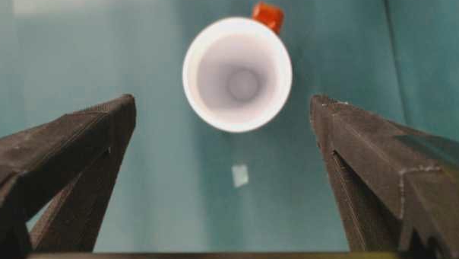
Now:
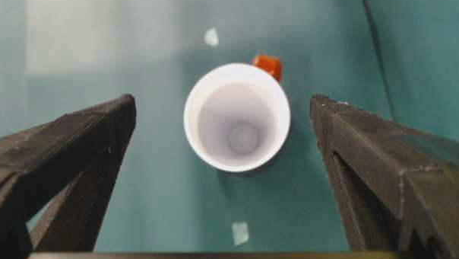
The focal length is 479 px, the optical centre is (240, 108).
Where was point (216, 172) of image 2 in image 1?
hidden
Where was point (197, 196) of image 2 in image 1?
[197, 141]
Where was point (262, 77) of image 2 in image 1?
[262, 31]
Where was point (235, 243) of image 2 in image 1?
[236, 185]
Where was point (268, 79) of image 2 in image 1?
[269, 34]
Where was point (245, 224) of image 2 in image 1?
[244, 166]
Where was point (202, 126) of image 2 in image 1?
[201, 79]
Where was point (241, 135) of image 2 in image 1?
[240, 81]
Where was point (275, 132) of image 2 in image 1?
[276, 83]
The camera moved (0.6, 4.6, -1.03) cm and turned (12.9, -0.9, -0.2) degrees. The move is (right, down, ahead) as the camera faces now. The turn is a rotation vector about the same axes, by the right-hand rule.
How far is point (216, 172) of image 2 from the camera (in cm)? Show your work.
Match in image 1: hidden, so can't triangulate
Estimated depth: about 42.8 cm
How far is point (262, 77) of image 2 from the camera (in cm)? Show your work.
Match in image 1: (262, 31)
Lens distortion: small
Without the rotation = (262, 31) rotated by (-12.9, 0.9, 0.2) degrees = (269, 140)
Shift in y = 140 - 77 = 63 px
Pixels from centre = 140 - 108 = 32 px
Depth = (focal length * move down - pixels from centre * move ahead) / shift = (479 * 4.6 - 32 * (-1.03)) / 63 = (2203.4 - (-32.96)) / 63 = 2236.36 / 63 = 35.5 cm
